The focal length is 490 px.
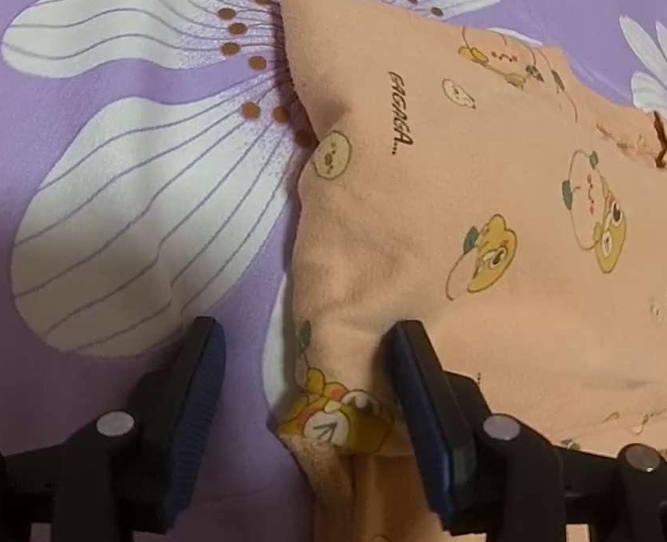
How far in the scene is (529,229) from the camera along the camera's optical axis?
0.140 m

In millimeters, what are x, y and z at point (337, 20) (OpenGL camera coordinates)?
(2, 75, -133)

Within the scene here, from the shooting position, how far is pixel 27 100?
0.338ft

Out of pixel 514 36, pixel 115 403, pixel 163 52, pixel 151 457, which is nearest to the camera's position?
pixel 151 457

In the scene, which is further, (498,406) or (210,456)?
(498,406)

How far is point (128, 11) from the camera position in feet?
0.394

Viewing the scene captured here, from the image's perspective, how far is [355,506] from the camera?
109 millimetres

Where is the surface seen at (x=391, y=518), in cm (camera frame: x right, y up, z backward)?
(1.5, -6.2, -11.1)

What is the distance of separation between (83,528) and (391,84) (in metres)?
0.126

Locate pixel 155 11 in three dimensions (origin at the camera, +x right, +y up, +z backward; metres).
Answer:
(-0.054, 0.077, -0.125)

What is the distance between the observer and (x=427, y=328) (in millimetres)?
121

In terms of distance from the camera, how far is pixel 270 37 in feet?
0.472

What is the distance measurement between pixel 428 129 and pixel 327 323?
59 millimetres

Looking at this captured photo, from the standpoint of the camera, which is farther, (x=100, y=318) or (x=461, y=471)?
(x=100, y=318)

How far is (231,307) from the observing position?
0.382 feet

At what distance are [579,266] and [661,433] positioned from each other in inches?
3.76

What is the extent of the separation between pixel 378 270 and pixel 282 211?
33 mm

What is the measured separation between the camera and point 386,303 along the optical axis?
0.371 feet

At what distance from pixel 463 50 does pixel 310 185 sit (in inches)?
4.22

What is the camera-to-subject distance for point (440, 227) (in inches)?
4.75

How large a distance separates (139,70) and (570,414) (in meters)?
0.164

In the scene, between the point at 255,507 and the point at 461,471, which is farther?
the point at 255,507

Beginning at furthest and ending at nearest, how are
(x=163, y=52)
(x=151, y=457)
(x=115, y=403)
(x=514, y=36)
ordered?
(x=514, y=36) > (x=163, y=52) > (x=115, y=403) > (x=151, y=457)
